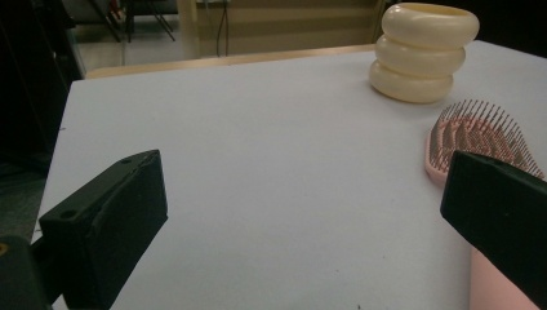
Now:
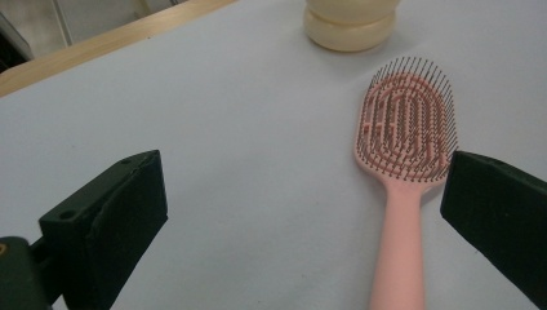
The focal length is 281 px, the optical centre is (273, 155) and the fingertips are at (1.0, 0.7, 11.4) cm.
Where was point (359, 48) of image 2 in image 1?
[420, 100]
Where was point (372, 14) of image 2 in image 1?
[435, 71]
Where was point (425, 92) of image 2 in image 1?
[495, 128]
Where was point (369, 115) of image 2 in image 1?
[439, 142]
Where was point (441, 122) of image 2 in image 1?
[516, 151]
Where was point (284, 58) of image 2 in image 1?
[349, 99]
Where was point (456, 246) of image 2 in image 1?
out of view
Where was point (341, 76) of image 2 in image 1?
[403, 118]
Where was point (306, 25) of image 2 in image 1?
[371, 77]
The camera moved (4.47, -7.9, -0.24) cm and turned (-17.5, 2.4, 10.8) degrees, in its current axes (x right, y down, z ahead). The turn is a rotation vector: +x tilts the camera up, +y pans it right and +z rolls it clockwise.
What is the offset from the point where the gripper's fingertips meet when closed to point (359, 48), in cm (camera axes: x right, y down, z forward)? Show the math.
In image 1: (420, 100)
Lens distortion: small
Without the rotation = (420, 100) rotated by (17.5, -2.4, -10.8) degrees = (401, -25)
Disparity in y = -25 - 48 = -73 px
Pixels from centre = -25 - 155 = -180 px
Depth = (focal length * move down - pixels from centre * move ahead) / disparity = (281 * (-7.9) - (-180) * (-0.24)) / (-73) = (-2219.9 - 43.2) / (-73) = -2263.1 / (-73) = 31.0 cm
Right of the camera = (x - centre x) * depth / focal length = (359 - 273) * 31.0 / 281 = 9.5 cm
Down from the camera = (y - centre y) * depth / focal length = (48 - 155) * 31.0 / 281 = -11.8 cm
Offset = (right, down, depth) - fingertips = (9.5, -11.8, 31.0) - (1.0, 0.7, 11.4) = (8.5, -12.5, 19.6) cm
Is that point where the fingertips would close? no
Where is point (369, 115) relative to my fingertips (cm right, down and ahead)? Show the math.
In image 1: (439, 142)
Lens distortion: small
Without the rotation = (439, 142) rotated by (17.5, -2.4, -10.8) degrees = (422, 21)
Disparity in y = 21 - 115 = -94 px
Pixels from centre = 21 - 155 = -134 px
Depth = (focal length * move down - pixels from centre * move ahead) / disparity = (281 * (-7.9) - (-134) * (-0.24)) / (-94) = (-2219.9 - 32.16) / (-94) = -2252.06 / (-94) = 24.0 cm
Right of the camera = (x - centre x) * depth / focal length = (369 - 273) * 24.0 / 281 = 8.2 cm
Down from the camera = (y - centre y) * depth / focal length = (115 - 155) * 24.0 / 281 = -3.4 cm
Offset = (right, down, depth) - fingertips = (8.2, -3.4, 24.0) - (1.0, 0.7, 11.4) = (7.2, -4.1, 12.6) cm
Is that point where the fingertips would close? no
